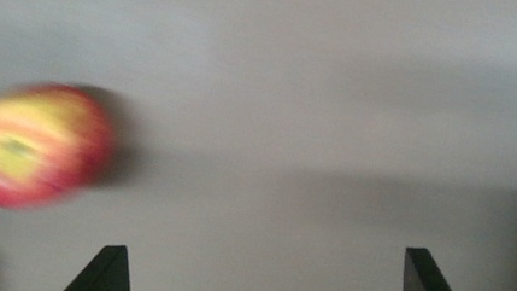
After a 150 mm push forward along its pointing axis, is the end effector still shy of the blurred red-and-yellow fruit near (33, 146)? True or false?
False.

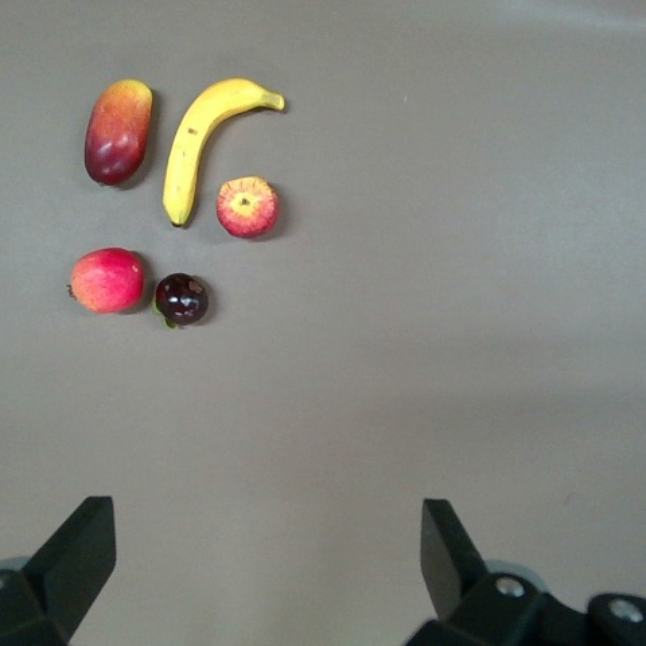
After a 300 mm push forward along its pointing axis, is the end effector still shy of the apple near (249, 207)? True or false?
True.

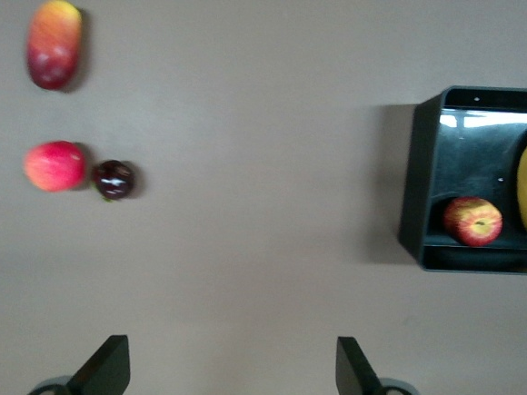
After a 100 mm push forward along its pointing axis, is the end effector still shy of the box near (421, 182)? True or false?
True.

